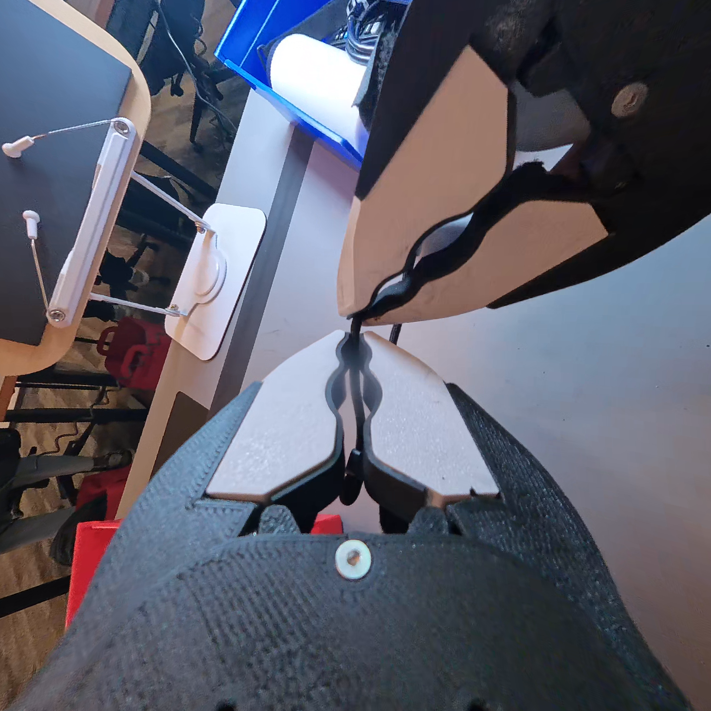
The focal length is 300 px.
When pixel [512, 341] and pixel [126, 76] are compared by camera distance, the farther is pixel [126, 76].
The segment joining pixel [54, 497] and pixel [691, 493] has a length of 3.69 m.
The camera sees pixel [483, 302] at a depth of 0.11 m.
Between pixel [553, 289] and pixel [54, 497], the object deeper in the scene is pixel [54, 497].
